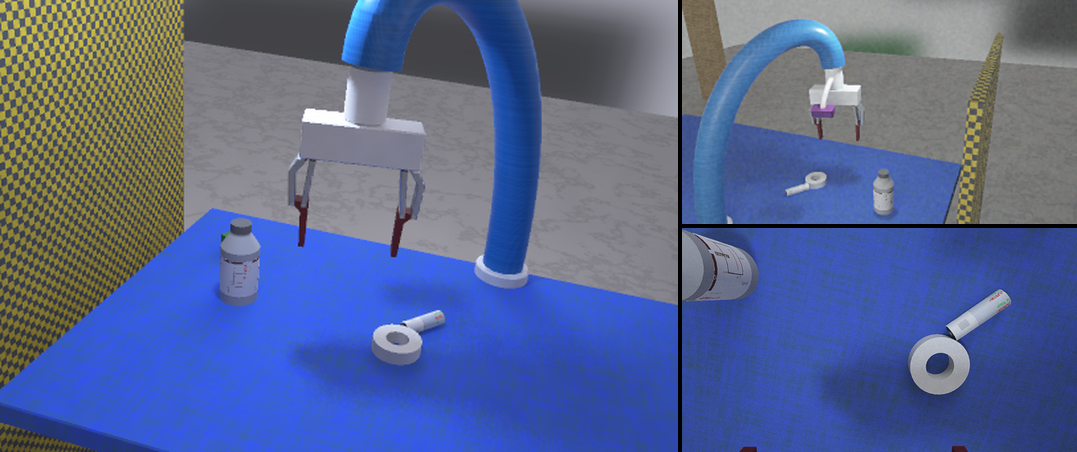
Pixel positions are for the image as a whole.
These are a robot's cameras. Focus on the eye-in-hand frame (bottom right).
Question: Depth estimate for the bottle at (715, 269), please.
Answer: 193mm

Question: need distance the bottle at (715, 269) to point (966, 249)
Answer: 244mm

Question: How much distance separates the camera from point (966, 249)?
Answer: 259mm

